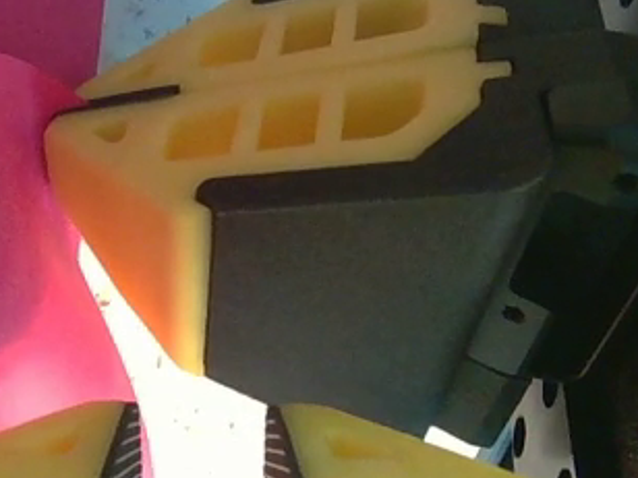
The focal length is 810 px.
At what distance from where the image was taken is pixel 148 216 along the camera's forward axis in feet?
0.326

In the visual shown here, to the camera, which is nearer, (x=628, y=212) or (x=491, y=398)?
(x=628, y=212)

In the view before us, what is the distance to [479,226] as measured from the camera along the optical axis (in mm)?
89

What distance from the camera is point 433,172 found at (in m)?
0.089

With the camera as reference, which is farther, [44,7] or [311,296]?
[44,7]

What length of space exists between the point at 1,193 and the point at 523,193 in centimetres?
7.0

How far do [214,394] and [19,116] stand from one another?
0.089 meters

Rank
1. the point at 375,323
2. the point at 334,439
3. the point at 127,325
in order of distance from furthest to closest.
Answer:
the point at 127,325 > the point at 375,323 > the point at 334,439

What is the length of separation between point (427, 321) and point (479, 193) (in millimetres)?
22

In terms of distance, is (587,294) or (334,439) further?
(587,294)

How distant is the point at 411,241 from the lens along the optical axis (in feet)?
0.303

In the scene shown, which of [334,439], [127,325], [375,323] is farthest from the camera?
[127,325]

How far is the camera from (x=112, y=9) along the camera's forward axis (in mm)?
137

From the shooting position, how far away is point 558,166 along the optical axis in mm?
90

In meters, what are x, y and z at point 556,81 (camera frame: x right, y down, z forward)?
(0.027, -0.018, 0.095)

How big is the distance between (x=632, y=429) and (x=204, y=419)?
9.8cm

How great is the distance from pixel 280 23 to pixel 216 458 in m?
0.107

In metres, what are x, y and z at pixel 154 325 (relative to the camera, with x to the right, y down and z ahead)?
(-0.024, 0.012, 0.115)

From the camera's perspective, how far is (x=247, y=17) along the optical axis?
12.1 centimetres

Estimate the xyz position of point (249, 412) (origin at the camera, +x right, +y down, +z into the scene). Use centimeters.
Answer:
(-1.7, 4.1, 19.5)

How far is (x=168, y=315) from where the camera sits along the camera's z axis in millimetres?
109

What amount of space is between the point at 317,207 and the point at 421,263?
0.014m

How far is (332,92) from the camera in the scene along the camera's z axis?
10.3 cm
